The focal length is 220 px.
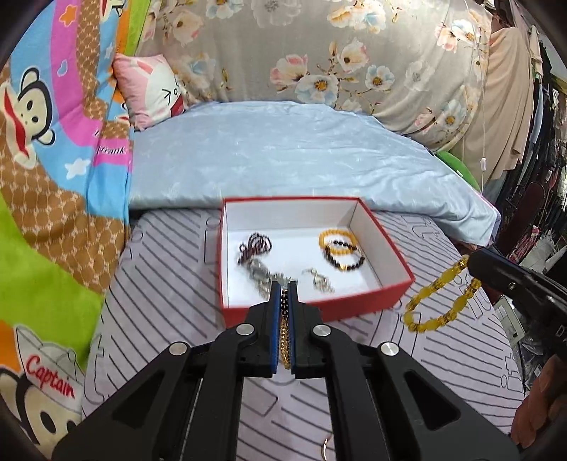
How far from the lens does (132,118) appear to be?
0.582 metres

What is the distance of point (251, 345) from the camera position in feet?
0.240

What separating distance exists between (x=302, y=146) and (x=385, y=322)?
502 millimetres

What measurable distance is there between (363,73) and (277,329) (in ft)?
3.938

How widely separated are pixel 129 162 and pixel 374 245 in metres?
0.542

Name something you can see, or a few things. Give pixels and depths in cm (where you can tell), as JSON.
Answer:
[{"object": "pale blue quilt", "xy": [283, 156], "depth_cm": 51.9}, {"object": "pink cushion", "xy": [152, 88], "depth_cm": 58.5}, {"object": "gold bead bracelet", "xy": [284, 340]}, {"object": "grey sheet", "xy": [170, 283], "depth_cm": 25.9}, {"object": "red box", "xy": [368, 303], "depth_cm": 23.2}]

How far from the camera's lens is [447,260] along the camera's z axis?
348 millimetres

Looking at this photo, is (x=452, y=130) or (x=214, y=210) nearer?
(x=214, y=210)

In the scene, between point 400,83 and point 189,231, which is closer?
point 189,231

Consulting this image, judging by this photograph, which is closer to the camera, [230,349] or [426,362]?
[230,349]

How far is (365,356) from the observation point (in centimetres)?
6.6

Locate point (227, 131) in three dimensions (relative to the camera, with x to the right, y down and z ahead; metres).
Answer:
(-0.177, -0.313, 0.627)

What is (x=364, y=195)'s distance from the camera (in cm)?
42.4

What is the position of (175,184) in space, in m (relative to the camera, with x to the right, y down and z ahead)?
(-0.206, -0.087, 0.374)

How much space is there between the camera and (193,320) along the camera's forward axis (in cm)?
22.8

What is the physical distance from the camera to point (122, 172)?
35.2 centimetres

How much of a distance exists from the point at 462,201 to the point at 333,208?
542 mm

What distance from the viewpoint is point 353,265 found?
1.043 feet
